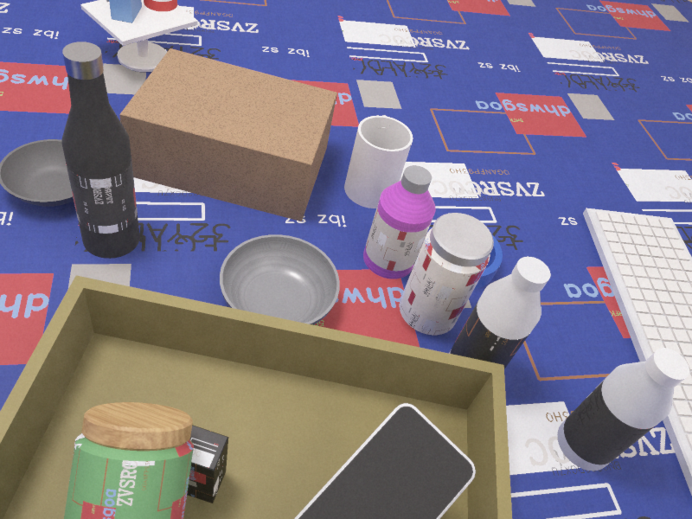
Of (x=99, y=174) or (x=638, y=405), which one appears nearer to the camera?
(x=638, y=405)

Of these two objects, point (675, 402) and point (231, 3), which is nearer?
point (675, 402)

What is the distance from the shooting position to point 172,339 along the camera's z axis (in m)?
0.59

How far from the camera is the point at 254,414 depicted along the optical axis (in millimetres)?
576

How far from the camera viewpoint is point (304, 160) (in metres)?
0.69

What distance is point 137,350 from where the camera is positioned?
59.7cm

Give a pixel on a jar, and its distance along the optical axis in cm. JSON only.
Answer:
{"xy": [131, 463], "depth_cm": 39.8}

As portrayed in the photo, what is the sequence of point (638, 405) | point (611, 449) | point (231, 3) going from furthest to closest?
point (231, 3)
point (611, 449)
point (638, 405)

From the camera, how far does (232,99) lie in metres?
0.73

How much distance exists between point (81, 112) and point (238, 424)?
0.31 metres

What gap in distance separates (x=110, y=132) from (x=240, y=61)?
0.44 m

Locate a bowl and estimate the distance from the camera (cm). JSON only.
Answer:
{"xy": [280, 278], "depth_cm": 68.5}

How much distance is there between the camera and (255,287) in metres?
0.67

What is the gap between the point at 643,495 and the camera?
0.60m

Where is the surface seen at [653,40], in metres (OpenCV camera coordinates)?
(0.633, -0.452, 1.269)

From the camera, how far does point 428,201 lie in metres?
0.65

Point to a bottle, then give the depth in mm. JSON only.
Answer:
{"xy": [504, 315], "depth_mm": 550}

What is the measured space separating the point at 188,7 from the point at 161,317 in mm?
671

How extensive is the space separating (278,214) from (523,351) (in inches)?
12.92

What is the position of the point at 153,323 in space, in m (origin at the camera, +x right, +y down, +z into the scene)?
(-0.180, 0.060, 0.576)
